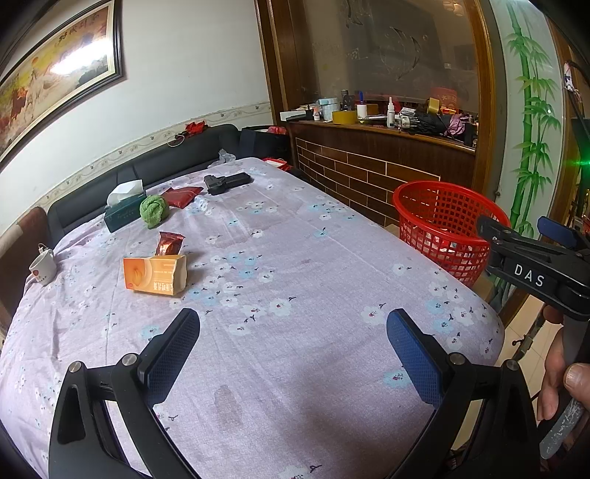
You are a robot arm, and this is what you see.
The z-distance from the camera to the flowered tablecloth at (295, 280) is 26 cm.
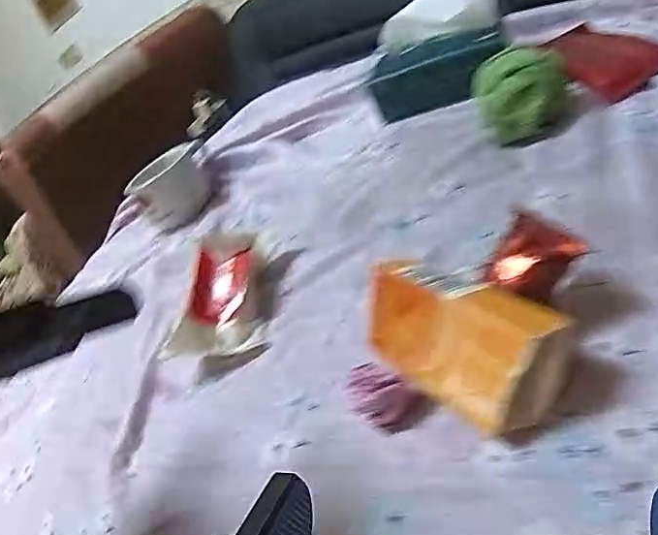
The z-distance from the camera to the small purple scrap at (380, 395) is 26 cm.
